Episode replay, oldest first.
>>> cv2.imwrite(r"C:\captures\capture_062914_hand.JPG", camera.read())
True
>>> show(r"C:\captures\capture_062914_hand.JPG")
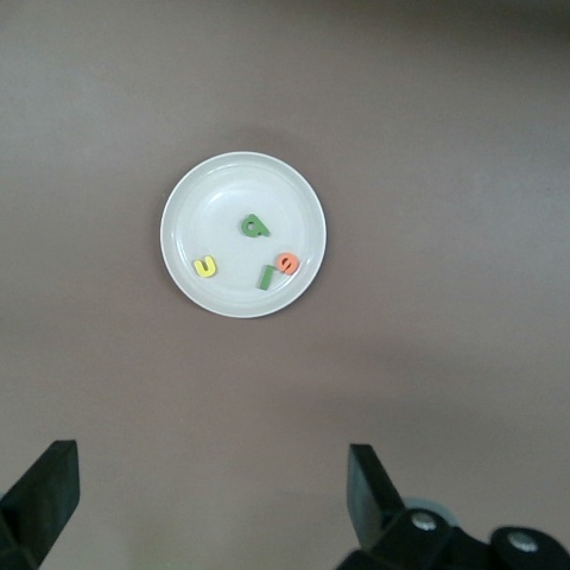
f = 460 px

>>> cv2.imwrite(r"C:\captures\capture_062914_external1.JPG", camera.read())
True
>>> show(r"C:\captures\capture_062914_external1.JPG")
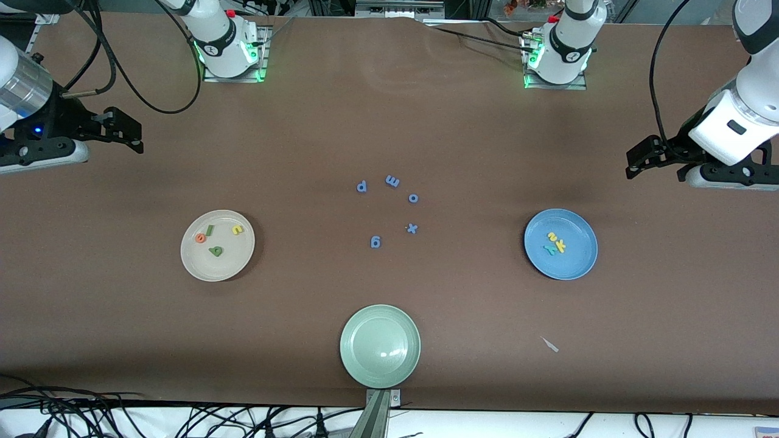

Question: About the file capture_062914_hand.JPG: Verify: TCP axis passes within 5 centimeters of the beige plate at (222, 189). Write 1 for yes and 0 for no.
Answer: 0

